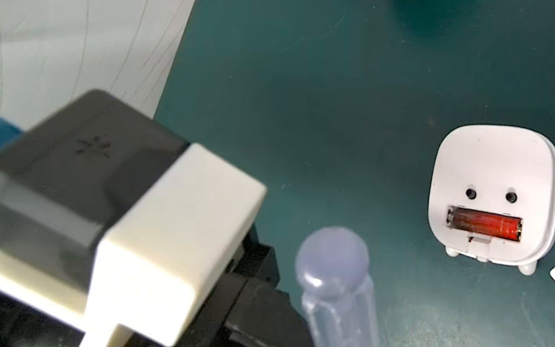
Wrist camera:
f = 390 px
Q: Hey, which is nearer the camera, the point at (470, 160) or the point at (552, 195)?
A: the point at (552, 195)
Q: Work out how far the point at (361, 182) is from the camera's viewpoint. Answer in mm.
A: 376 millimeters
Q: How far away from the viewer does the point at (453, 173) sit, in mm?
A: 271 millimeters
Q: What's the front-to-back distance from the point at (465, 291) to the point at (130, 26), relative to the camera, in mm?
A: 420 millimeters
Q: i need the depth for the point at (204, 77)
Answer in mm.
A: 621 millimeters
